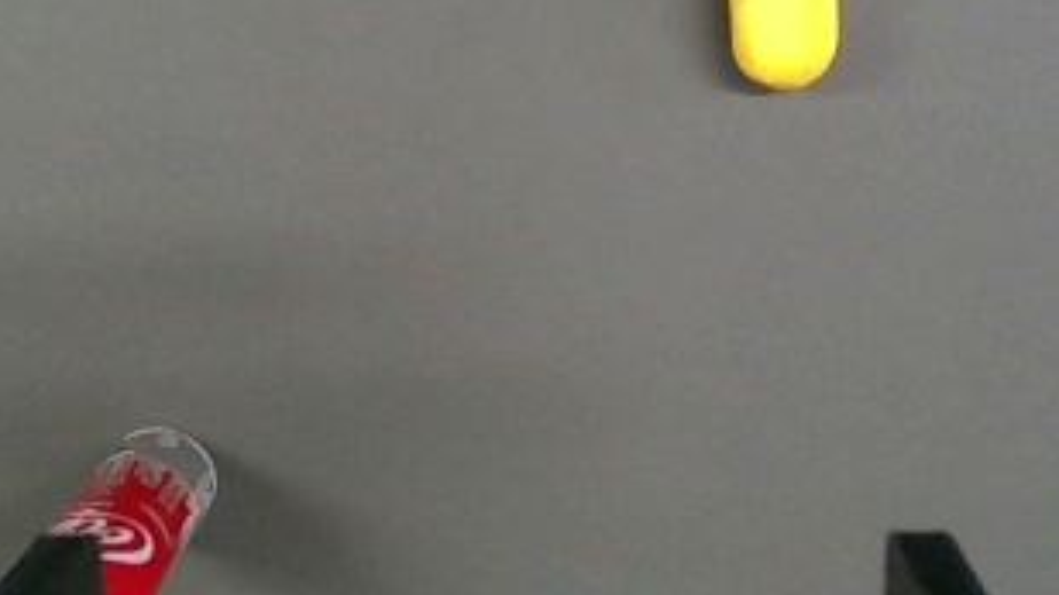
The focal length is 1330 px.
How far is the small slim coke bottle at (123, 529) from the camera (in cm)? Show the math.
Real size ≈ 5.0 cm
Edge pixels: (75, 502), (177, 559)
Size in pixels = √((177 - 75)² + (559 - 502)²) = 117 px
Distance = focal length × real size / size in pixels = 1330 × 5.0 / 117 = 56.8 cm
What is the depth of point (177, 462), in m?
0.608
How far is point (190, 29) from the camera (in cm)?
58.9
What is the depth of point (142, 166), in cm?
60.0
